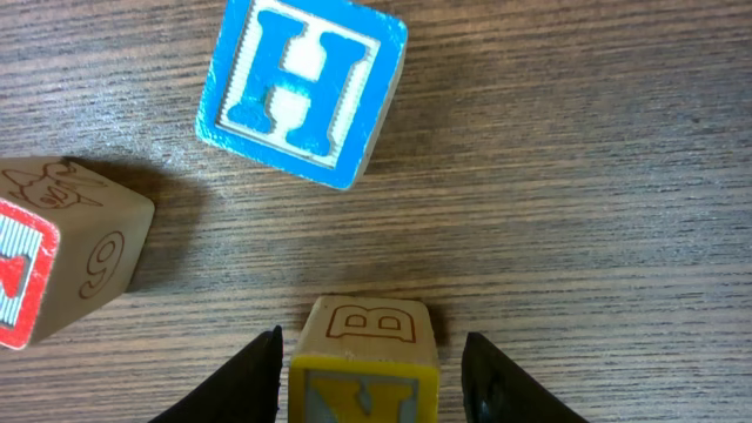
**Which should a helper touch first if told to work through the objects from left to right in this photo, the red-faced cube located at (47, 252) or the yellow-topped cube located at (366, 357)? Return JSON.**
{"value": "the red-faced cube"}

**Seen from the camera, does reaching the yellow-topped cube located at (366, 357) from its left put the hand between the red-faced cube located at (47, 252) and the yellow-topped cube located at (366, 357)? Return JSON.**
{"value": "yes"}

